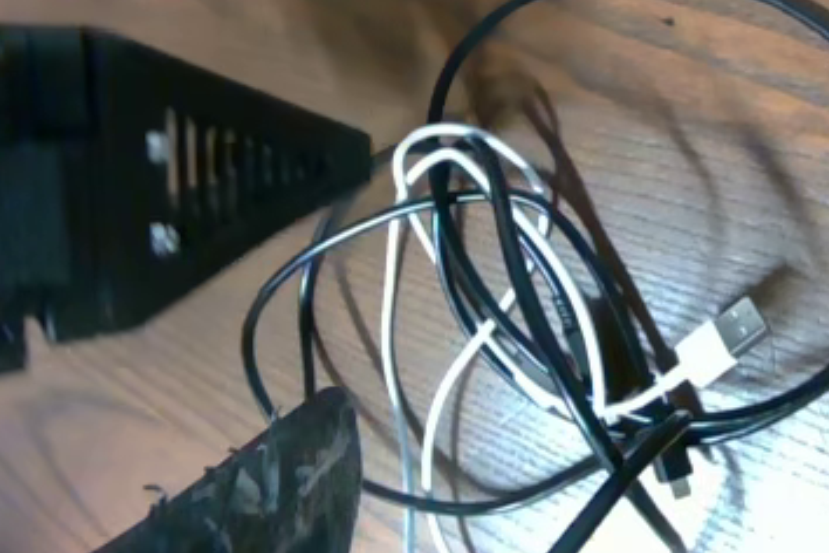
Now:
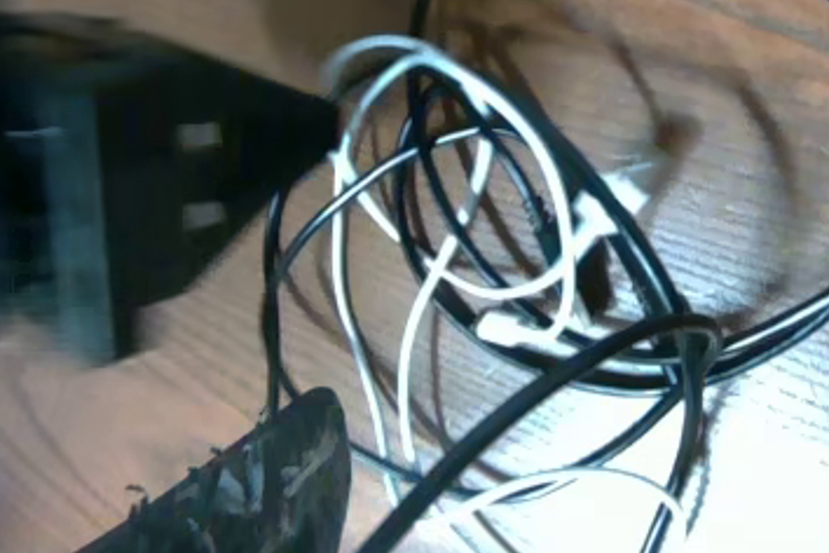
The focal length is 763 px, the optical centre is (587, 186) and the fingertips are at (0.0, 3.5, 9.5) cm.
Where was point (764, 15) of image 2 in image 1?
[766, 71]
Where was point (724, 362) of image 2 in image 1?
[745, 414]
